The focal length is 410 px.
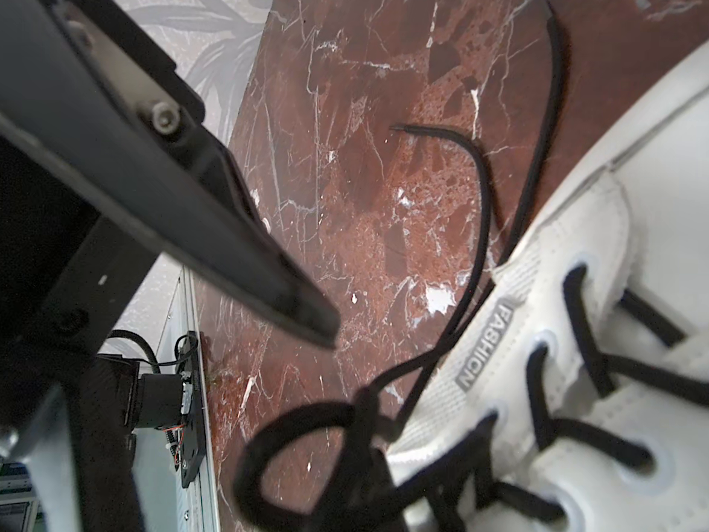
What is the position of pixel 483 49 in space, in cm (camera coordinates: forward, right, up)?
(20.5, 6.7, 10.6)

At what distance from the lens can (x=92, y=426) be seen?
0.276 ft

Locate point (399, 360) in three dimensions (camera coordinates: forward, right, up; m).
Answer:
(0.228, 0.024, -0.048)

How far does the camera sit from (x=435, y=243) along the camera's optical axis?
216 millimetres

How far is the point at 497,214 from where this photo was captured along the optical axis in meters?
0.185

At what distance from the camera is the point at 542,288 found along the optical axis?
0.350 feet

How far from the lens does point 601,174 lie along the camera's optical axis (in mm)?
103

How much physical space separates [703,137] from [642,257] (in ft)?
0.087

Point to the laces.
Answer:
(582, 331)

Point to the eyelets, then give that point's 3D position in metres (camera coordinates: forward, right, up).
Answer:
[543,339], at (0.100, 0.046, -0.016)

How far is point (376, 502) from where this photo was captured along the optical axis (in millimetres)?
76

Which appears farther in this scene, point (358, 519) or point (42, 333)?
point (42, 333)

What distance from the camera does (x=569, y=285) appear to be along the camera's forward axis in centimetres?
9.6

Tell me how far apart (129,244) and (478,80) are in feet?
0.588

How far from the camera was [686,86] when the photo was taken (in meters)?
0.091

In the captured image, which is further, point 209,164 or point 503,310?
point 503,310

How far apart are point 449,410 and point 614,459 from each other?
44 millimetres

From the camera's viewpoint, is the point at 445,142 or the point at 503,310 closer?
the point at 503,310

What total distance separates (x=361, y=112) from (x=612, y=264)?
0.805 ft
